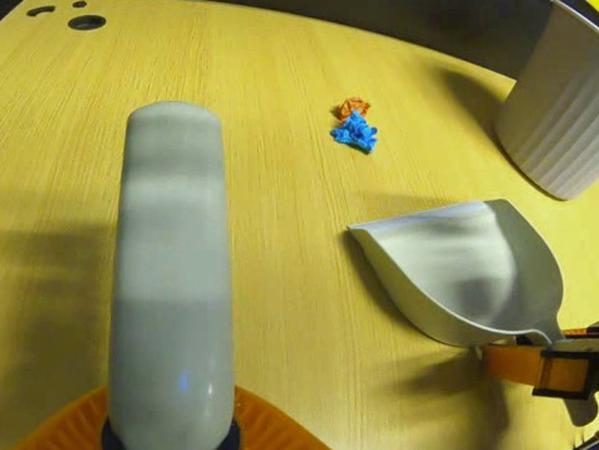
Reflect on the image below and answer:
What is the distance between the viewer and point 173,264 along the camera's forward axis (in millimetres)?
115

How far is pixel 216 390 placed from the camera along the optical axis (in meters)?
0.106

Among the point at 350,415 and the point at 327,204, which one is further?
the point at 327,204

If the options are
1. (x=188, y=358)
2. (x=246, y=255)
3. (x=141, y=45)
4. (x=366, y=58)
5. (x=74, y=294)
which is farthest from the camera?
(x=366, y=58)

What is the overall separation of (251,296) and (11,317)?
17.0 centimetres

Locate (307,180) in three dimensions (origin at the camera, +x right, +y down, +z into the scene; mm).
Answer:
(8, -46, 373)

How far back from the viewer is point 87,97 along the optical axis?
1.157 ft

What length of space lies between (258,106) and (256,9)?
12.30 inches

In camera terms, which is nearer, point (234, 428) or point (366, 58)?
point (234, 428)

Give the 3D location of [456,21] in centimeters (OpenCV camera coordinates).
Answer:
(32.3, -39.6, 61.4)

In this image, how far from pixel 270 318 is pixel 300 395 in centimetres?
6.6

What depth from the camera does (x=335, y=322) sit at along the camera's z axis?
0.968 ft

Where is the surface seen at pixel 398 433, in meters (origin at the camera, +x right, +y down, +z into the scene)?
(0.087, 0.170, 0.257)

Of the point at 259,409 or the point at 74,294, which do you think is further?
the point at 74,294

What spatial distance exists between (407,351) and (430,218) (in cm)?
15.3

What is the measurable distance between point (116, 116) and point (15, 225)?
164mm

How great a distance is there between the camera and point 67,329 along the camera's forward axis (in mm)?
221

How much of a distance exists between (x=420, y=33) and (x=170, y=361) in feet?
2.434

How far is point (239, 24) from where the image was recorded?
1.768ft

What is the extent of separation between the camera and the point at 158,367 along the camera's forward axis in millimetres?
101

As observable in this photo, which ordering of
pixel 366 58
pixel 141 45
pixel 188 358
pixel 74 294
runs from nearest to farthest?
pixel 188 358
pixel 74 294
pixel 141 45
pixel 366 58

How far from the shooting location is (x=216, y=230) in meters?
0.127

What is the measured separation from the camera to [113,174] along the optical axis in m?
0.306
